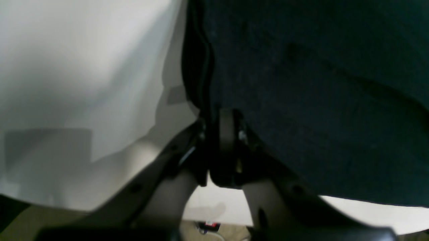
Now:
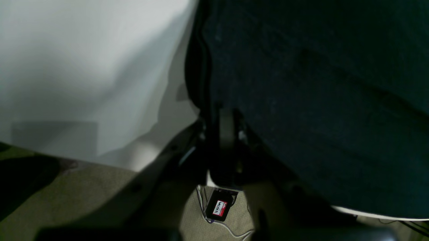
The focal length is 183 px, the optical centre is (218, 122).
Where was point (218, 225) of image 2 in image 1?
[211, 236]
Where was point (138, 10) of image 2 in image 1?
[88, 51]
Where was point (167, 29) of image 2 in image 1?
[120, 67]
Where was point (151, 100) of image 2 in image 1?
[111, 136]
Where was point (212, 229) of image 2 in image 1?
[207, 239]
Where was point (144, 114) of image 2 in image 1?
[104, 151]
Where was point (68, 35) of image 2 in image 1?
[14, 81]
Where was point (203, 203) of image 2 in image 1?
hidden
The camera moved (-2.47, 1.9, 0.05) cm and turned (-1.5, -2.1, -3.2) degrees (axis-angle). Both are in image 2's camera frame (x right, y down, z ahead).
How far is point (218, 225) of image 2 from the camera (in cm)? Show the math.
Match in image 1: (211, 236)
Lens distortion: small
With the camera's turn undone = (211, 236) rotated by (1.5, 2.1, 3.2) degrees = (212, 229)
Shift in x = 212 - 218 = -6 px, too small to triangulate
Estimated depth ≈ 97.0 cm
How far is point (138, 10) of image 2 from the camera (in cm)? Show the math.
Match in image 1: (88, 51)
Lens distortion: small
With the camera's turn undone = (88, 51) rotated by (1.5, 2.1, 3.2) degrees = (101, 40)
Shift in x = 101 - 138 = -37 px
Pixels from centre = 101 - 218 = -117 px
Depth = (focal length * move right - pixels from centre * move ahead) / shift = (183 * (-2.47) - (-117) * 0.05) / (-37) = (-452.01 - (-5.85)) / (-37) = -446.16 / (-37) = 12.1 cm
